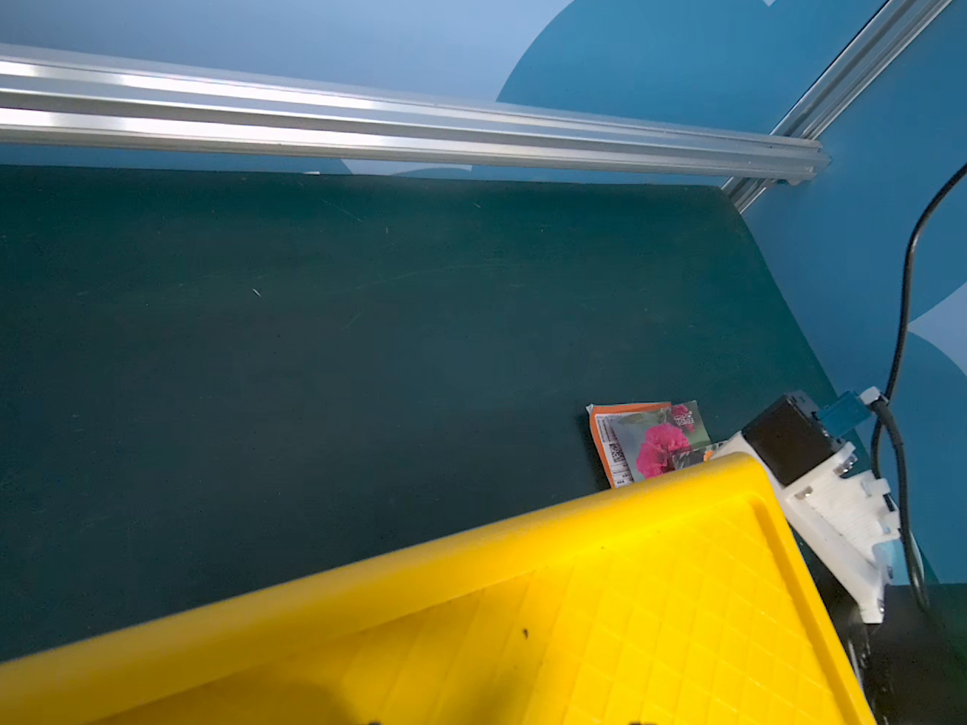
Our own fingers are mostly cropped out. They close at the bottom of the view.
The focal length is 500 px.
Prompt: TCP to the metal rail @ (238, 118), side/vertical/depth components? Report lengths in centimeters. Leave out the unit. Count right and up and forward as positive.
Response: (-17.5, 11.5, 31.0)

